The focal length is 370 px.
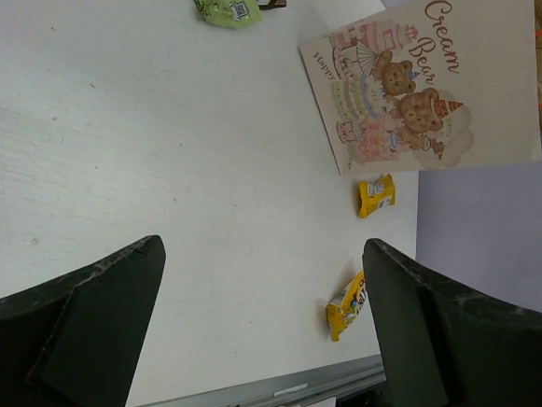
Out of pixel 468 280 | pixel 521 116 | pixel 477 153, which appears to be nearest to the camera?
pixel 521 116

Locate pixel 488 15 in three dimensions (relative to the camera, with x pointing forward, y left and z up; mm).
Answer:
(390, -235, 203)

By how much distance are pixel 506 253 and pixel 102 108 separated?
0.829 m

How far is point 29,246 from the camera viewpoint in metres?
0.265

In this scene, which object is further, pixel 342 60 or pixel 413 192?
pixel 413 192

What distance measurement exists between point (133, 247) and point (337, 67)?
0.467 meters

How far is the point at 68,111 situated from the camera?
0.288m

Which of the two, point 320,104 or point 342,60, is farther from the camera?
point 320,104

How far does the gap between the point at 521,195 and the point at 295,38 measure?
24.25 inches

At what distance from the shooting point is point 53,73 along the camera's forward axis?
0.281 meters

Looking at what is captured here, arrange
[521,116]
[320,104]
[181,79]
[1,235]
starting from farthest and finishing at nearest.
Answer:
[320,104], [521,116], [181,79], [1,235]

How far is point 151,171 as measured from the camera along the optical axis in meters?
0.342

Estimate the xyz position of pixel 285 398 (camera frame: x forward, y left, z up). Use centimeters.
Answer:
(49.1, -2.0, -26.3)

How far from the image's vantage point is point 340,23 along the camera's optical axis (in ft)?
2.009

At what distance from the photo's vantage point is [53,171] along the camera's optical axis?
0.914 feet

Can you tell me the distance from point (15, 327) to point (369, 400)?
0.673 meters

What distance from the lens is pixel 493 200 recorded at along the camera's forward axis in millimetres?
816

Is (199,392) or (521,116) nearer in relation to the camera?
(199,392)

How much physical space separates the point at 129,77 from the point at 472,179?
800 mm

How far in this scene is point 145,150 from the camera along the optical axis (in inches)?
13.32

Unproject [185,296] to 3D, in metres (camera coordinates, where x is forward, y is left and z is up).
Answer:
(0.365, 0.085, -0.092)

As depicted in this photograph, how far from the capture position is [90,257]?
0.297m

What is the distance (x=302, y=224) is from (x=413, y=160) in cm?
18.3
